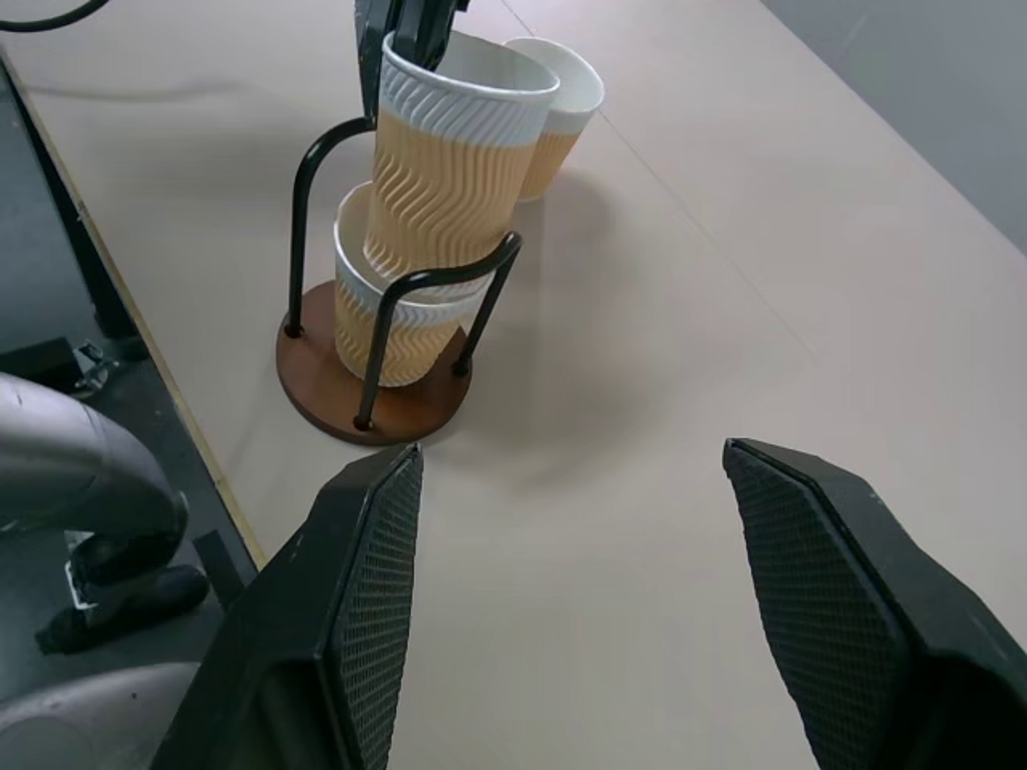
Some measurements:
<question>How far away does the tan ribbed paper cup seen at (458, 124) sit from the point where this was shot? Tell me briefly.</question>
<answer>Maybe 208 mm.</answer>
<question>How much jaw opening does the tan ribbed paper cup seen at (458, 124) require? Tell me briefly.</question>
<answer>56 mm, roughly.</answer>
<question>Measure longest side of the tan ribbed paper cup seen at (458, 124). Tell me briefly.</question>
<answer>91 mm.</answer>
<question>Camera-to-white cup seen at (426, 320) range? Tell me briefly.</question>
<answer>Looks like 281 mm.</answer>
